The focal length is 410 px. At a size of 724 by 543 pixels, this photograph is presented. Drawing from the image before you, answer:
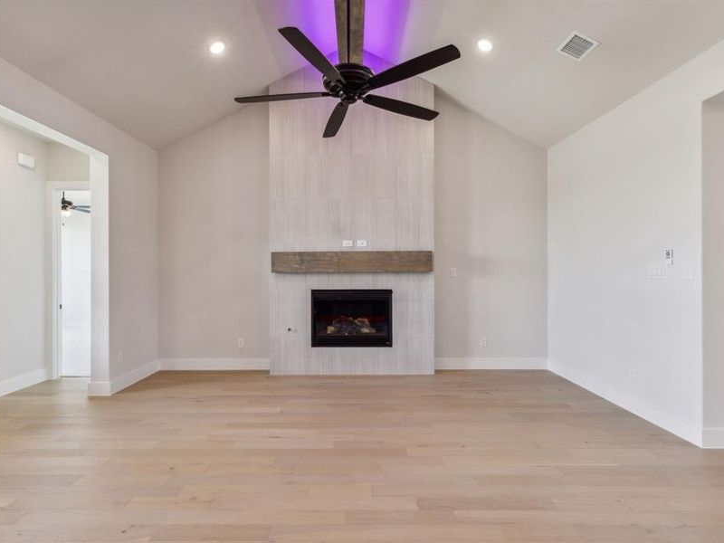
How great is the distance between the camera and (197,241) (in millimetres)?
5128

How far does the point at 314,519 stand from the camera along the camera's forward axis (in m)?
2.02

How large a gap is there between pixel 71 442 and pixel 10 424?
810 millimetres

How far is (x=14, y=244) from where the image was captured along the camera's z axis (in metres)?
4.27

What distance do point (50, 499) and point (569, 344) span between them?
15.5 feet

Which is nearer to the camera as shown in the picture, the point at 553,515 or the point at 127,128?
the point at 553,515

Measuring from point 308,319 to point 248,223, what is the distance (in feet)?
4.75

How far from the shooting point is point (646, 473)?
8.18 feet

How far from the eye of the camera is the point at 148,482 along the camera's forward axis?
92.8 inches

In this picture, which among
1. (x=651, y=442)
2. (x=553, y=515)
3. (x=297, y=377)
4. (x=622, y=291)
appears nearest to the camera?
(x=553, y=515)

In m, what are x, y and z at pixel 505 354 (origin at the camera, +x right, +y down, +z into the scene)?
(1.80, 1.04, 5.15)

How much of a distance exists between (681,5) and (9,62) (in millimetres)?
4452

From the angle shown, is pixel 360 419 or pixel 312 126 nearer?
pixel 360 419

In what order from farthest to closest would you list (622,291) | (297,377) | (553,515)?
(297,377) > (622,291) > (553,515)

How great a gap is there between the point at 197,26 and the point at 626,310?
442 centimetres

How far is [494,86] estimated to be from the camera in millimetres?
4299

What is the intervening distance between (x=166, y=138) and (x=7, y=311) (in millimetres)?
2508

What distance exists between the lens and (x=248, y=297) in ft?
16.9

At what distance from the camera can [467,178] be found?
5.18 metres

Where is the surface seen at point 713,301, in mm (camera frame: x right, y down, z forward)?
(2416, 208, 2840)

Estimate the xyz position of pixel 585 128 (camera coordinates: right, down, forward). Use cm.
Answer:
(233, -150, 430)

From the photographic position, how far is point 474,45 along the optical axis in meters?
3.81
